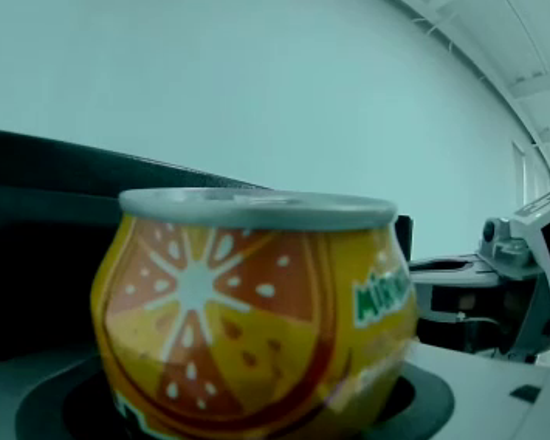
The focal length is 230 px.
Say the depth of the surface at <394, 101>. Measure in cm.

127.6 cm from the camera.

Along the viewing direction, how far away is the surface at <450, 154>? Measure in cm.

Looks like 156.5 cm.

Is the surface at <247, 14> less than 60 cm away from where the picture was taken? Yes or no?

No.

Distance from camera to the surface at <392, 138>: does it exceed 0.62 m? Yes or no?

Yes.

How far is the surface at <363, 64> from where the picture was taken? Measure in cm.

116.8 cm or so.

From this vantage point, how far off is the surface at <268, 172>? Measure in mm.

That's 953 mm.

